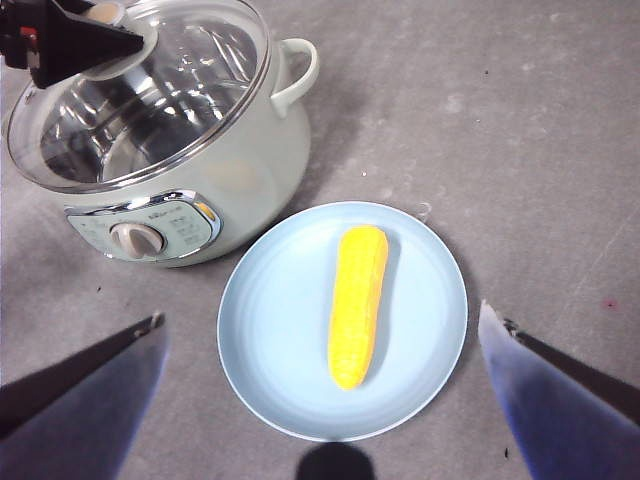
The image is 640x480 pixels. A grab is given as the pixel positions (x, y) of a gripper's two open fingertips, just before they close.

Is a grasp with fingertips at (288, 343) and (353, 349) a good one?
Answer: No

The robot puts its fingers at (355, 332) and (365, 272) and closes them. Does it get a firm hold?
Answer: No

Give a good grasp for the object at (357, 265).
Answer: [[325, 308], [393, 310]]

